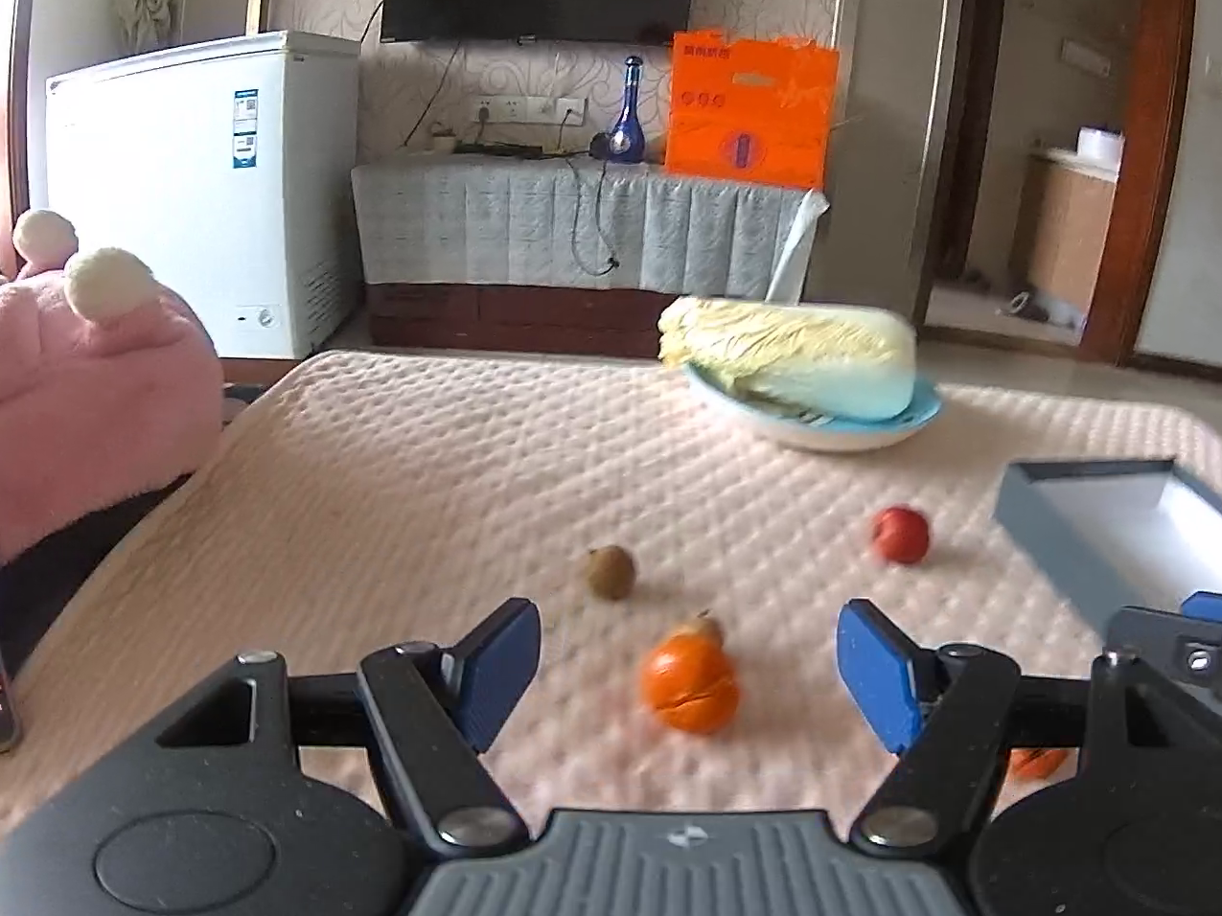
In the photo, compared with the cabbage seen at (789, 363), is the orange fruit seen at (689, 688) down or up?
down
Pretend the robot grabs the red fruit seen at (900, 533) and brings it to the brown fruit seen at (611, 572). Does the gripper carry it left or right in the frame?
left
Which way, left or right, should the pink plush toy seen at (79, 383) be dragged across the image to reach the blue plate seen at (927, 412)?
right
